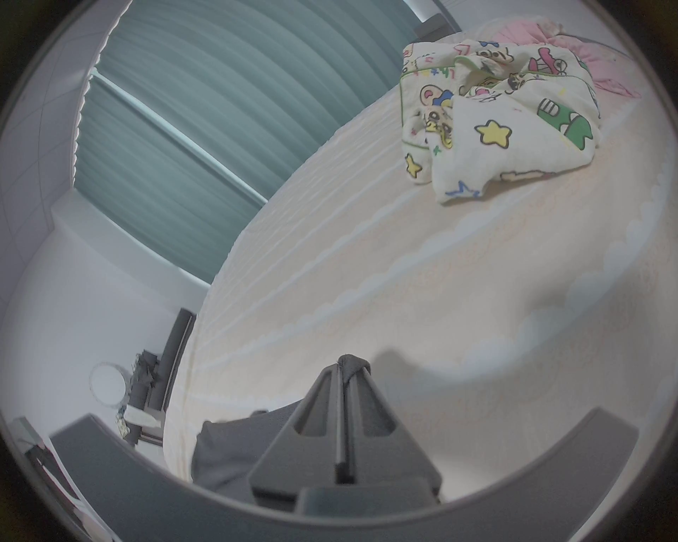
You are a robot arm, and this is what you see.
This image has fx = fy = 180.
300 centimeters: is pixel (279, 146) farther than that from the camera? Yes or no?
no

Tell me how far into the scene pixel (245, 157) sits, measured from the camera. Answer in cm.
117.6 centimeters

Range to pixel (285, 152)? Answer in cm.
119.4 centimeters

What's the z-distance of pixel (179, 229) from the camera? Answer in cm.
155.3 centimeters

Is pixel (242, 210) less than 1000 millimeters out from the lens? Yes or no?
no

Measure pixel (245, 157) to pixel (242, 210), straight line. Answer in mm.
503 millimeters

